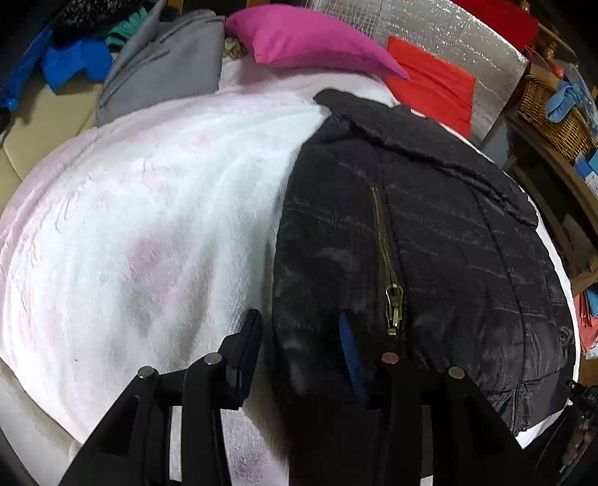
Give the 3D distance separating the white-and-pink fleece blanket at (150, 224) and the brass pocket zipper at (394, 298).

Approx. 185 millimetres.

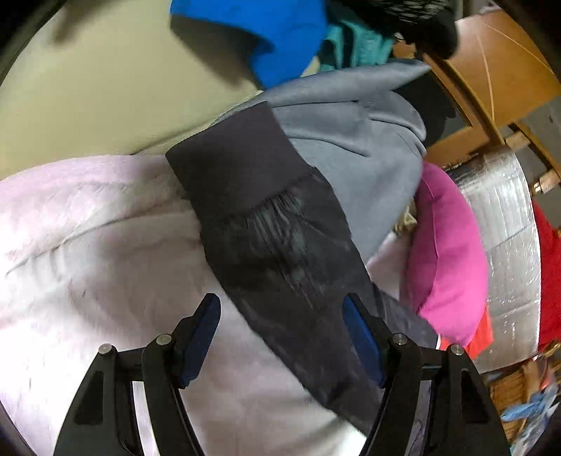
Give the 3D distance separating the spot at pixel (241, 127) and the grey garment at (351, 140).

Approx. 135 millimetres.

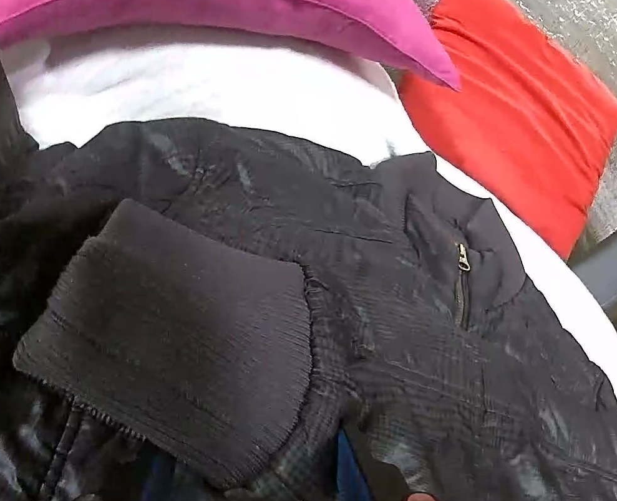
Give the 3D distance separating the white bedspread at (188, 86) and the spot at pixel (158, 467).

Approx. 259 millimetres.

